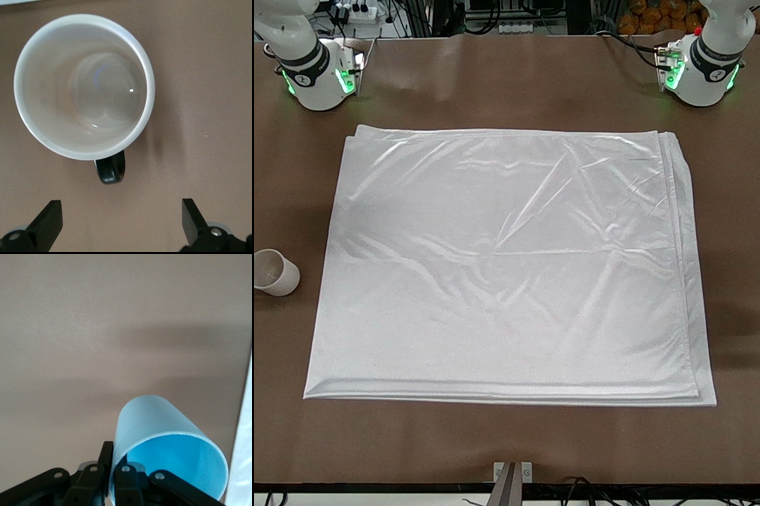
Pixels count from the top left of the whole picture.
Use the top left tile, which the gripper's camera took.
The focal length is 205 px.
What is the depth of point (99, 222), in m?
0.242
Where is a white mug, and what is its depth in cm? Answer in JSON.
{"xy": [83, 87], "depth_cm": 22.1}
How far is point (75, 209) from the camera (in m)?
0.241
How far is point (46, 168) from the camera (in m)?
0.235
